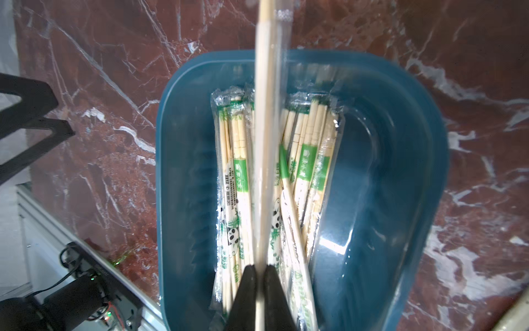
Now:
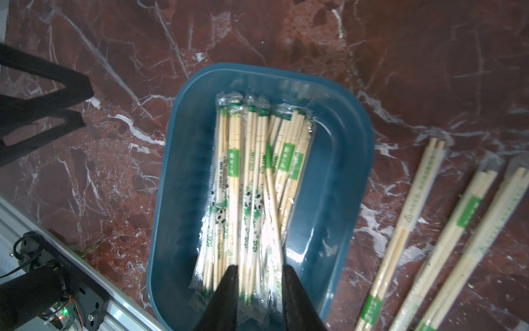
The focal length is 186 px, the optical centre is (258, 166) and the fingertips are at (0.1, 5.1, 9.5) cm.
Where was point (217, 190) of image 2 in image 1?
[226, 208]
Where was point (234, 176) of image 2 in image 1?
[244, 190]
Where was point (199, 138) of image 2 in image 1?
[201, 147]
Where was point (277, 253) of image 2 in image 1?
[303, 276]
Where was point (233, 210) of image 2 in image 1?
[246, 228]
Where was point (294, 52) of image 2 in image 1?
[308, 18]
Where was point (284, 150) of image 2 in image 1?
[303, 153]
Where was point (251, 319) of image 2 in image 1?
out of view
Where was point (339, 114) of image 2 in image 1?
[378, 98]
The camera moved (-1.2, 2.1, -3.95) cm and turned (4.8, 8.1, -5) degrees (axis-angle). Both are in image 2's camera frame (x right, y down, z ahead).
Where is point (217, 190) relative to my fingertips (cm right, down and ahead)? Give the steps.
In image 1: (226, 208)
Lens distortion: small
Corrected for the turn = (226, 208) rotated by (-4.8, -8.1, 5) degrees = (192, 222)
Parallax in y = 222 - 190 = 32 px
Pixels from centre = 222 - 166 = 56 px
Depth = (focal length * move down - pixels from centre * move ahead) / parallax = (186 * 2.1 - 56 * (-3.95)) / 32 = (390.6 - (-221.2)) / 32 = 611.8 / 32 = 19.1 cm
Right of the camera ~ -4.3 cm
Down from the camera ~ 2.3 cm
From the fingertips = (right, down, depth) - fingertips = (-4.3, 2.3, 19.1) - (0.1, 5.1, 9.5) = (-4.4, -2.8, 9.6) cm
Is that point where the fingertips would close? no
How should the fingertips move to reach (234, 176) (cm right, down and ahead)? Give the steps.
In image 1: (244, 190)
Lens distortion: small
Corrected for the turn = (244, 190) rotated by (-4.8, -8.1, 5) degrees = (214, 204)
Parallax in y = 204 - 176 = 28 px
Pixels from centre = 204 - 166 = 38 px
Depth = (focal length * move down - pixels from centre * move ahead) / parallax = (186 * 2.1 - 38 * (-3.95)) / 28 = (390.6 - (-150.1)) / 28 = 540.7 / 28 = 19.3 cm
Right of the camera = (x - centre x) * depth / focal length = (234 - 258) * 19.3 / 186 = -2.5 cm
Down from the camera = (y - centre y) * depth / focal length = (176 - 166) * 19.3 / 186 = 1.0 cm
From the fingertips = (right, down, depth) - fingertips = (-2.5, 1.0, 19.3) - (0.1, 5.1, 9.5) = (-2.6, -4.1, 9.8) cm
Is that point where the fingertips would close? no
